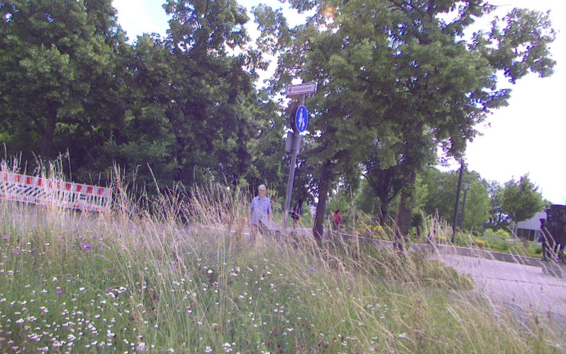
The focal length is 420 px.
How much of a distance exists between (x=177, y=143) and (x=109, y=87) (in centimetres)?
361

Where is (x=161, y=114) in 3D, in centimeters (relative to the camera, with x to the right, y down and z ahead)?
(-483, -237, 1637)

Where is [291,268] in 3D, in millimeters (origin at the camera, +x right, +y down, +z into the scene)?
(103, 1195, 5774)

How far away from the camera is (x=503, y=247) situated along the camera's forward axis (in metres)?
29.0

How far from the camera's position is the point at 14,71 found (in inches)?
596

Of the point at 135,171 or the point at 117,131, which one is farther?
the point at 117,131

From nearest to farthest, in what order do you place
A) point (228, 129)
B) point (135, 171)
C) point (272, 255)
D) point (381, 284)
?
1. point (272, 255)
2. point (381, 284)
3. point (135, 171)
4. point (228, 129)

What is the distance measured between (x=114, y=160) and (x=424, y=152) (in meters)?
11.5

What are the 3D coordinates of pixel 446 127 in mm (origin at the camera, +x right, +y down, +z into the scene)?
(4947, -1456, 13775)

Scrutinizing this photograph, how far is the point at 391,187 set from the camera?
28.5 m

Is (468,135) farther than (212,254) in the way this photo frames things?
Yes

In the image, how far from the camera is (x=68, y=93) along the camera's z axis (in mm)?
14736

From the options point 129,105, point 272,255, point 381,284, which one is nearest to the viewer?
point 272,255

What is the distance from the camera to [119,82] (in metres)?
20.2

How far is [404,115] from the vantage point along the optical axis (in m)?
11.7

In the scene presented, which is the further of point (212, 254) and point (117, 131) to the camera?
point (117, 131)

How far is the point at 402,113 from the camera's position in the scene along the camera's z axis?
12329mm

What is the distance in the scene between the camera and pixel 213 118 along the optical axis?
21717 mm

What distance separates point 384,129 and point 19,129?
15.3 meters

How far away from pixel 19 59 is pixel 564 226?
2508 centimetres

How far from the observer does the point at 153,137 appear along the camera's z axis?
18.1m

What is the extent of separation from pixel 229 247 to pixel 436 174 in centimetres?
7710

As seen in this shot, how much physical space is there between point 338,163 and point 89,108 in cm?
1015
